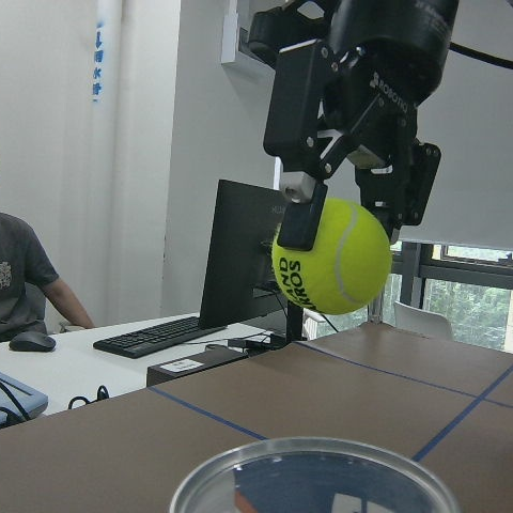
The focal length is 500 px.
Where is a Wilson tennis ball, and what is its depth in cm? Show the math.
Pixel: (332, 278)
Edge pixels: (285, 295), (382, 226)
Apparent span = √((382 − 285)² + (295 − 226)²) = 119 px
Real span ≈ 6.5 cm
Depth = focal length × real span ÷ apparent span = 500 × 6.5 ÷ 119 = 27.3 cm
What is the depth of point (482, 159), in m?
2.406
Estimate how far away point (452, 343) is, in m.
1.224
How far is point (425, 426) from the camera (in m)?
0.716
